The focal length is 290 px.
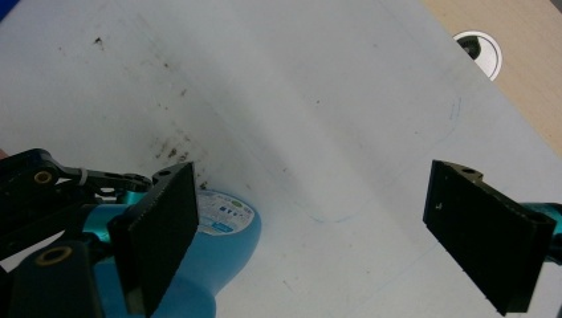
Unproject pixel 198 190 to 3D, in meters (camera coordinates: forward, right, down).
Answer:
(0.287, -0.082, 0.032)

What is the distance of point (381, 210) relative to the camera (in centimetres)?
27.2

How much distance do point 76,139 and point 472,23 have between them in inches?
16.13

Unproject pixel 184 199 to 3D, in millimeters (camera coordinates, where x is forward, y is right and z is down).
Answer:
(95, -32, 14)

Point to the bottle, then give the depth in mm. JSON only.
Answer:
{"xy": [222, 249], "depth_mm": 203}

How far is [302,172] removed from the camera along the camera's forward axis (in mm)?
277

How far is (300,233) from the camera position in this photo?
0.924 ft

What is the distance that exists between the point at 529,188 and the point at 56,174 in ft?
1.14

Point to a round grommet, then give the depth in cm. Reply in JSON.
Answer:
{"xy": [479, 53], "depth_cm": 27.1}

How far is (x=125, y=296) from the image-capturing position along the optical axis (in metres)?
0.07

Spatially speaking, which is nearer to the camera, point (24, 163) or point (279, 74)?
point (24, 163)

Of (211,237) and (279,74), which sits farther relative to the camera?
(279,74)

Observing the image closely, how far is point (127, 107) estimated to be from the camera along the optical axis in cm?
28.9

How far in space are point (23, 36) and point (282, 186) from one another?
30.8cm

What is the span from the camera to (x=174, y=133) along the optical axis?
0.29 m

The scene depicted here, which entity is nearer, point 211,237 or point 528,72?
point 211,237

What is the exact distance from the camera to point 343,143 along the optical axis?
270mm

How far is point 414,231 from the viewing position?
27.1cm

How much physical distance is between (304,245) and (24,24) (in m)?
0.36
